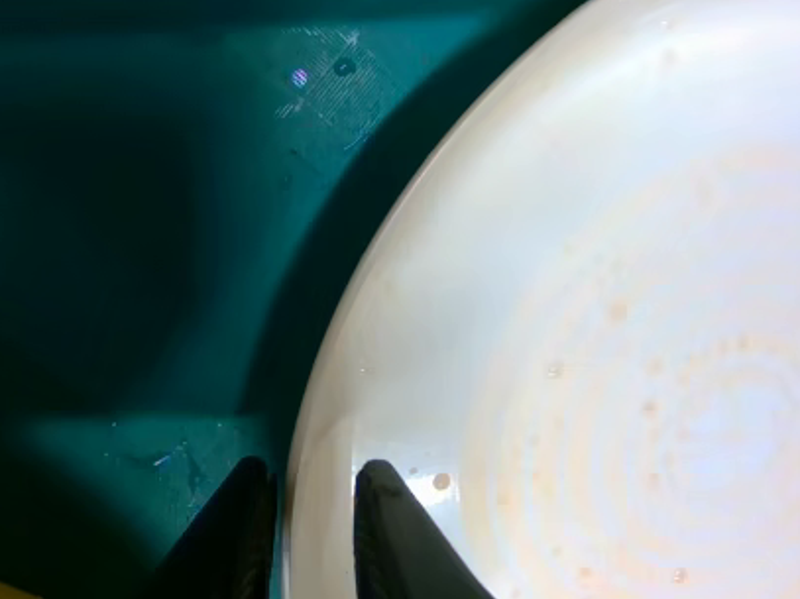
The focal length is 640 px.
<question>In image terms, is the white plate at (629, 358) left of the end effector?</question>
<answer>no</answer>
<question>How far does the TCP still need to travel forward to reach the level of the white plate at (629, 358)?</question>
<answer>approximately 1.0 in</answer>
